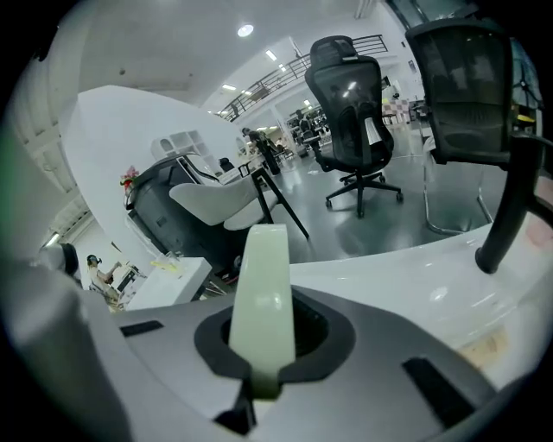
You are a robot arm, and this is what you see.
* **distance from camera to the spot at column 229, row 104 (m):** 4.72
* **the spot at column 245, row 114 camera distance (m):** 4.69
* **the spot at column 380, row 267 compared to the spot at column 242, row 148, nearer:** spot at column 380, row 267
